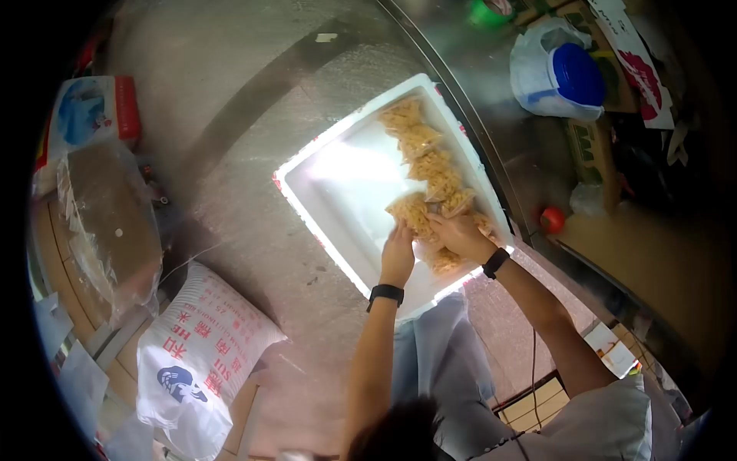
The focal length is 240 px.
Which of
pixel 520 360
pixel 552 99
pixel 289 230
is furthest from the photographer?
pixel 520 360

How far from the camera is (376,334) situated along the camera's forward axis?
36.1 centimetres

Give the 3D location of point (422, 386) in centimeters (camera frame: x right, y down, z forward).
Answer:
(6.2, 27.4, 37.5)

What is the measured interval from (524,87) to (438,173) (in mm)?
275

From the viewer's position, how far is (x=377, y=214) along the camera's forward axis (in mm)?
596

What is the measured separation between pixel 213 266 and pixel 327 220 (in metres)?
0.448

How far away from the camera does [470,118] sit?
42.9cm

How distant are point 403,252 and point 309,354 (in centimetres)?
63.3

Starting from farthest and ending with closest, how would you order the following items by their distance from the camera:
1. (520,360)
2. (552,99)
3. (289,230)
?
(520,360) → (289,230) → (552,99)

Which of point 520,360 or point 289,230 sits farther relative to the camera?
point 520,360

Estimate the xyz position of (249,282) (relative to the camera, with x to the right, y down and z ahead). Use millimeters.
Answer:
(-449, 143, 657)

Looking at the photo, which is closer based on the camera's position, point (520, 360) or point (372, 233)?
point (372, 233)

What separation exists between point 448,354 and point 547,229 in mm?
376

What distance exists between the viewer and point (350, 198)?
57.4 cm

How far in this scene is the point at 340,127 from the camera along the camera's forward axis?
392 millimetres

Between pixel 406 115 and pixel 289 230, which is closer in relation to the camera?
pixel 406 115

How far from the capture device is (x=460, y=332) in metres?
0.543

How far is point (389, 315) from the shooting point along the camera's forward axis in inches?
15.35

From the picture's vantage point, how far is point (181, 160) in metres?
0.483

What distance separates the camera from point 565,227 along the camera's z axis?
18.69 inches

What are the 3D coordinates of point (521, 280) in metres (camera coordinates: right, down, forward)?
(0.234, 0.075, 0.368)

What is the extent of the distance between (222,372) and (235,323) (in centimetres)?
14.7

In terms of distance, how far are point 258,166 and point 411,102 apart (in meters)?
0.420
